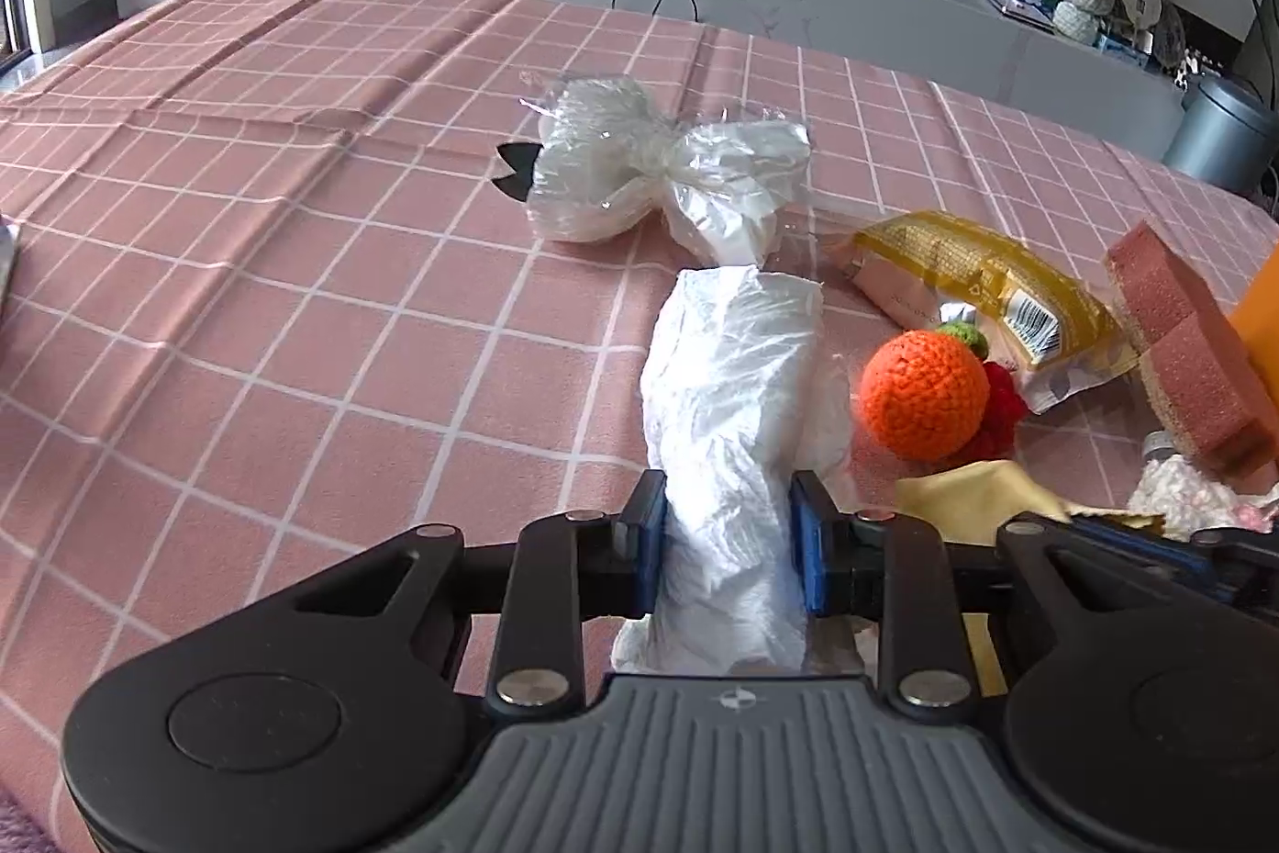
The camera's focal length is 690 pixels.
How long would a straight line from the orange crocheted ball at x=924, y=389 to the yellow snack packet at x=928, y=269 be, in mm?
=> 73 mm
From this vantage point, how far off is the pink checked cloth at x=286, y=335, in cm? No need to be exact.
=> 21 cm
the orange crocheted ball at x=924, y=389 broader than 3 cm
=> Yes
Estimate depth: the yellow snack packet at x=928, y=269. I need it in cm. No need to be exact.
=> 27 cm
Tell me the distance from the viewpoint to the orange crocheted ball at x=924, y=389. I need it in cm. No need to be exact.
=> 21 cm
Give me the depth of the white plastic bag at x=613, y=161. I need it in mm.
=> 247 mm
